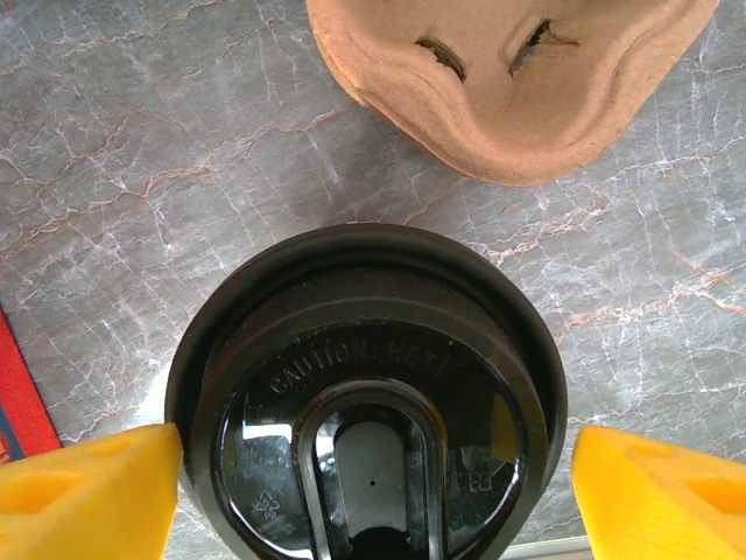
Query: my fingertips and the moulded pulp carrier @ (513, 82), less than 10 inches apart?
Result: yes
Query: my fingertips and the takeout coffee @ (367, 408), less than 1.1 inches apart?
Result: yes
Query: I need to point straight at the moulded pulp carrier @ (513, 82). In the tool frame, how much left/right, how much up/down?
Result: 1.9 inches to the right / 2.5 inches up
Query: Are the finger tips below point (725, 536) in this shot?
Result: no
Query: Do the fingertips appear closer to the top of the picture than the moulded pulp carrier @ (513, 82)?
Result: no
